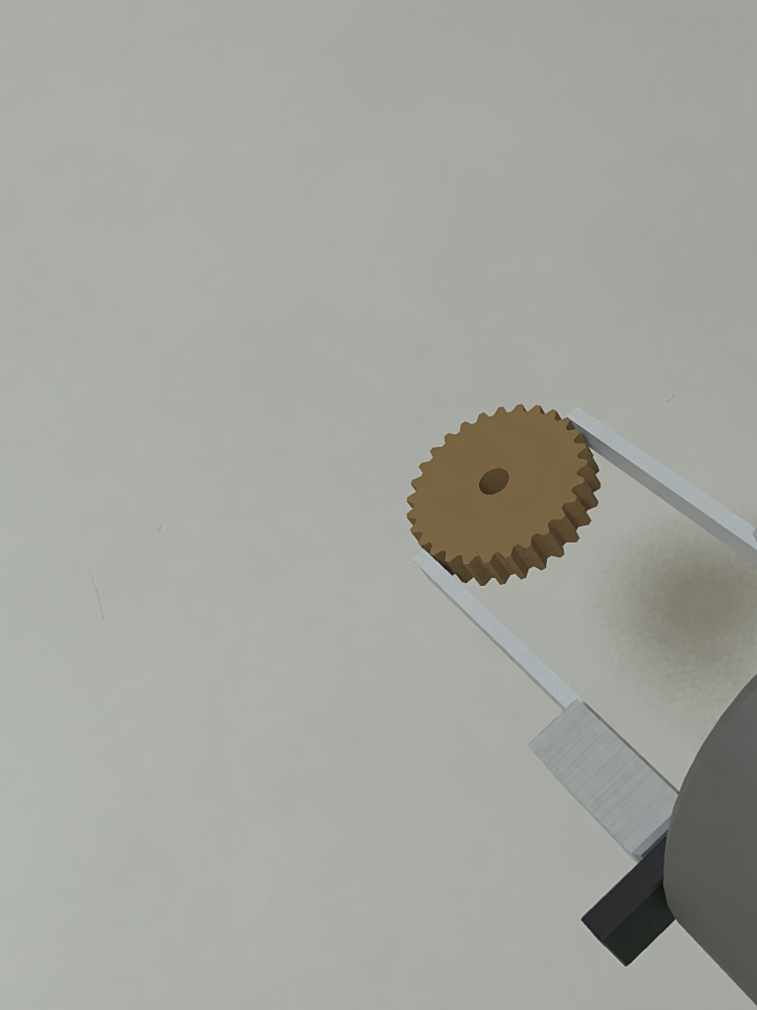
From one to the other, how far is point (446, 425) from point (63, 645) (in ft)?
0.528

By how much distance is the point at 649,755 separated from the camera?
0.462 meters

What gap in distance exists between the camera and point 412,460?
484mm

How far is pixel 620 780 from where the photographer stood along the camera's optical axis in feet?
0.803

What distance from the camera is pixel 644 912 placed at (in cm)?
23.4

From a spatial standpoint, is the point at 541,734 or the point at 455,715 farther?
the point at 455,715

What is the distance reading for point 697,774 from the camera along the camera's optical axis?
212mm

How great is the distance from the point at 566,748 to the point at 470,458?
0.292 ft

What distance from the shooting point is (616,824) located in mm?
240

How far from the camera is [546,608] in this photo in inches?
18.64

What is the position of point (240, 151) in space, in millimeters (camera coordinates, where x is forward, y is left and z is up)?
(513, 55, 140)

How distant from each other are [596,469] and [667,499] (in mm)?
22

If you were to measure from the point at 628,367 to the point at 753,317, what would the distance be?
0.057 meters

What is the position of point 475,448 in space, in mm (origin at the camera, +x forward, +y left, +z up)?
(321, -24, 14)

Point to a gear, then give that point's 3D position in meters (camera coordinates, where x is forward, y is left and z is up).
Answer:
(504,494), at (0.307, -0.030, 0.002)

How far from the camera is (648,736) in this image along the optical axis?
1.522 feet

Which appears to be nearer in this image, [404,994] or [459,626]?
[404,994]

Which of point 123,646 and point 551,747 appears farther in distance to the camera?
point 123,646
